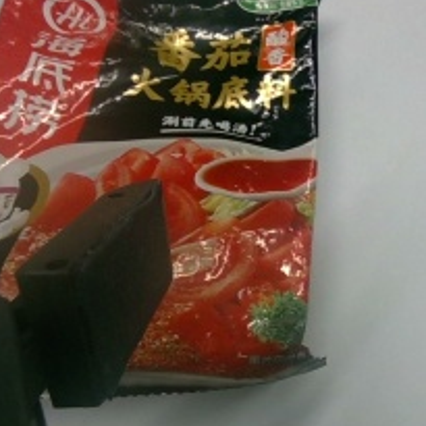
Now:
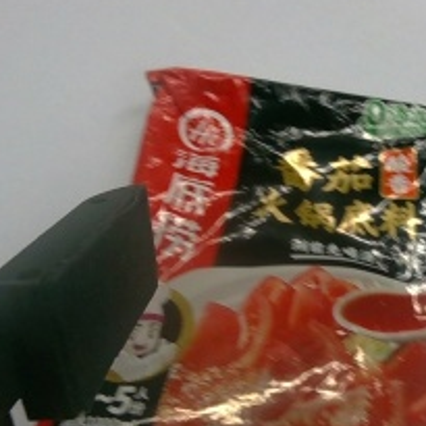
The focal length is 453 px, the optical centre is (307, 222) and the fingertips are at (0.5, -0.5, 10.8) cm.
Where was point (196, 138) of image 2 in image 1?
[63, 21]
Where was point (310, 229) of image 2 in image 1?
[183, 106]
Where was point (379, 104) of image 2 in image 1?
out of view
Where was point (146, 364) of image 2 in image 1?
out of view
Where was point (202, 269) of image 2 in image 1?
[64, 145]
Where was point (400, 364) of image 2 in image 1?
[257, 219]
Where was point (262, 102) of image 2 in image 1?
out of view
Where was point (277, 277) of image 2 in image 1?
[141, 149]
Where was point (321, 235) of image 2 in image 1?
[194, 111]
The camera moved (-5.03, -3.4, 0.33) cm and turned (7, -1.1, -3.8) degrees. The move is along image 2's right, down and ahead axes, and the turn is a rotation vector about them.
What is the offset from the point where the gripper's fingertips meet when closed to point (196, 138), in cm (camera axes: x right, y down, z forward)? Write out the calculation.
In image 1: (63, 21)
Lens distortion: small
With the camera's turn undone = (63, 21) rotated by (-7, 1.1, 3.8) degrees = (96, 71)
Parallax in x = 96 - 196 = -100 px
Pixels from centre = 96 - 307 = -211 px
Depth = (focal length × move right - pixels from centre × move ahead) / parallax = (453 × (-5.03) - (-211) × 0.33) / (-100) = (-2278.59 - (-69.63)) / (-100) = -2208.96 / (-100) = 22.1 cm
Right of the camera = (x - centre x) × depth / focal length = (196 - 307) × 22.1 / 453 = -5.4 cm
Down from the camera = (y - centre y) × depth / focal length = (138 - 222) × 22.1 / 453 = -4.1 cm
From the fingertips = (right, down, depth) - fingertips = (-5.4, -4.1, 22.1) - (0.5, -0.5, 10.8) = (-5.9, -3.6, 11.3) cm
Between the fingers? no
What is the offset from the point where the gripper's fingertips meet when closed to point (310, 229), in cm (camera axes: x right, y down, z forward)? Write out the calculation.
In image 1: (183, 106)
Lens distortion: small
With the camera's turn undone = (183, 106) rotated by (-7, 1.1, 3.8) degrees = (201, 156)
Parallax in x = 201 - 310 = -109 px
Pixels from centre = 201 - 307 = -106 px
Depth = (focal length × move right - pixels from centre × move ahead) / parallax = (453 × (-5.03) - (-106) × 0.33) / (-109) = (-2278.59 - (-34.98)) / (-109) = -2243.61 / (-109) = 20.6 cm
Right of the camera = (x - centre x) × depth / focal length = (310 - 307) × 20.6 / 453 = 0.1 cm
Down from the camera = (y - centre y) × depth / focal length = (229 - 222) × 20.6 / 453 = 0.3 cm
From the fingertips = (right, down, depth) - fingertips = (0.1, 0.3, 20.6) - (0.5, -0.5, 10.8) = (-0.4, 0.8, 9.8) cm
Between the fingers? no
